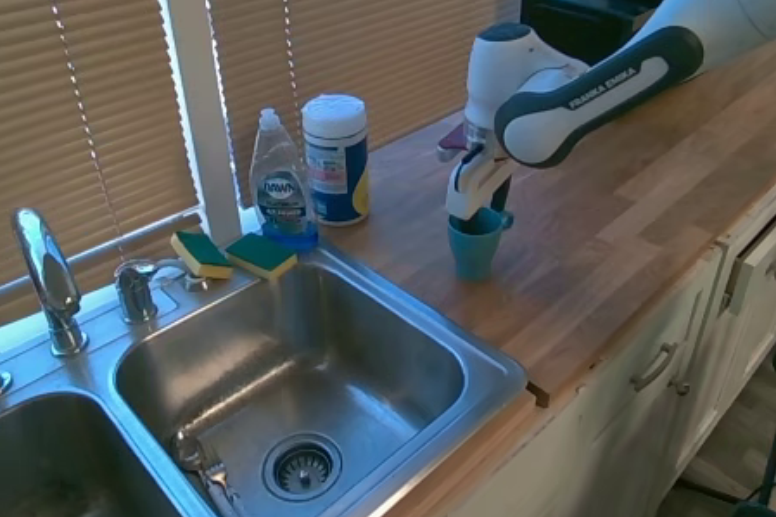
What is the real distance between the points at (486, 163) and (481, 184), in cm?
3.3
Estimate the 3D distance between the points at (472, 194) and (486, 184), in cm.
4.2
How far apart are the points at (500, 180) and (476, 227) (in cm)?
7.9
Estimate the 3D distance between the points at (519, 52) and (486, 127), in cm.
11.5
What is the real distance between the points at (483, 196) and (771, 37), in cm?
42.5
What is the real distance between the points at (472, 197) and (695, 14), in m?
0.380
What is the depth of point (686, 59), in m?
0.722
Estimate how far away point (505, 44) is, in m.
0.882
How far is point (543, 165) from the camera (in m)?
0.840
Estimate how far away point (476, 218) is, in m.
1.035
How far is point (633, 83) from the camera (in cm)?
75.2
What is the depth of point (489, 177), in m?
1.004
